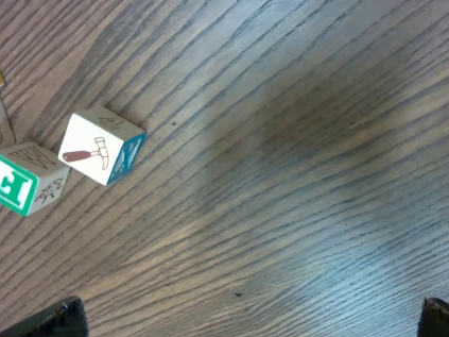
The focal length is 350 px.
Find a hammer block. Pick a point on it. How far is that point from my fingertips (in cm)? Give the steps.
Where the fingertips would meet: at (249, 316), depth ≈ 9.5 cm
Hammer block: at (103, 139), depth ≈ 17.9 cm
Forward = object depth - fingertip depth = 17.9 - 9.5 = 8.4 cm
Right of the fingertips ≈ -7.6 cm
Down from the fingertips ≈ -6.1 cm
Distance = √(forward² + right² + down²) = √(8.4² + (-7.6)² + (-6.1)²) = 12.9 cm
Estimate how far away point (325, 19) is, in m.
0.17
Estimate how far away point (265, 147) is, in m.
0.20
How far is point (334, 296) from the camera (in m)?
0.23
